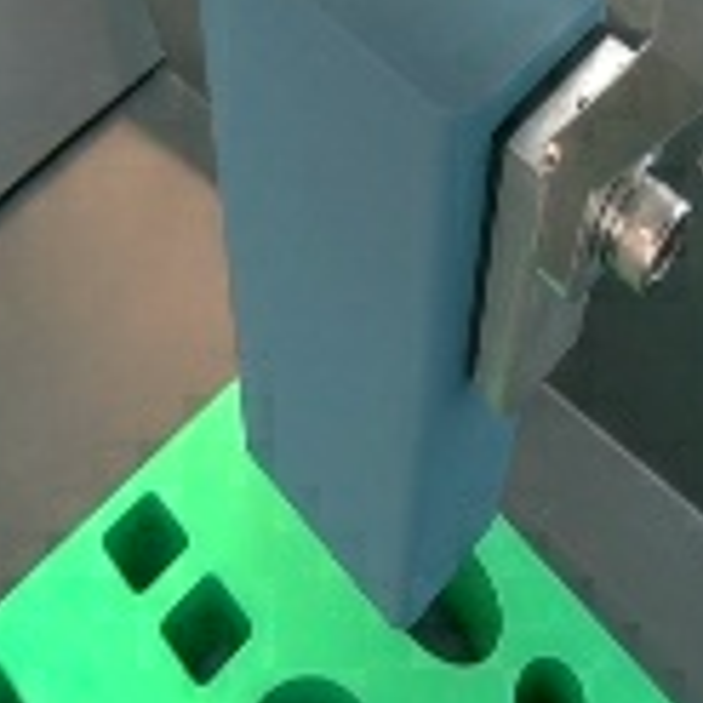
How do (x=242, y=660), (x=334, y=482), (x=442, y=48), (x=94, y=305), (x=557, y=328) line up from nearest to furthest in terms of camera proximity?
1. (x=442, y=48)
2. (x=557, y=328)
3. (x=334, y=482)
4. (x=242, y=660)
5. (x=94, y=305)

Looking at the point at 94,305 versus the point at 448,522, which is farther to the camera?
the point at 94,305

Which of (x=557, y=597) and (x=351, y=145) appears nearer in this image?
(x=351, y=145)

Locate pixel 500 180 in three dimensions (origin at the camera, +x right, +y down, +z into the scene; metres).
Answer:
(0.019, -0.017, 0.116)

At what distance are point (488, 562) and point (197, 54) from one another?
306mm

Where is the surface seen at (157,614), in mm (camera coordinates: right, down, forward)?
(-75, 76, 341)

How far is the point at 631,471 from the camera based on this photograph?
0.433 meters

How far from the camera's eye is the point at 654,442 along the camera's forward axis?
427 millimetres

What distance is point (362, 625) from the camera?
34.0 centimetres

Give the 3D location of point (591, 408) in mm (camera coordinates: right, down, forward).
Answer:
(120, 22, 444)

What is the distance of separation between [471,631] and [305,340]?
0.253 m

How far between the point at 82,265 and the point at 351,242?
0.385 m

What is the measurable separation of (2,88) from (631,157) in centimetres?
47.2

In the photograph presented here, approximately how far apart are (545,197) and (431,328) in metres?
0.026

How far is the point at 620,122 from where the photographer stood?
0.107 metres

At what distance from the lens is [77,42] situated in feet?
1.747

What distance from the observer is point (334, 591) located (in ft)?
1.136

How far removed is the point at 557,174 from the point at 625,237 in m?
0.011

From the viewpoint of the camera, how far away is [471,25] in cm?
11.3

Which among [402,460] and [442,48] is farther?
[402,460]

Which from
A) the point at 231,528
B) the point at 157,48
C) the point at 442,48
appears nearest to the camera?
the point at 442,48

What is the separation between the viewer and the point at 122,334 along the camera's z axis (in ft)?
1.530

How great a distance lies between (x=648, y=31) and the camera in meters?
0.105
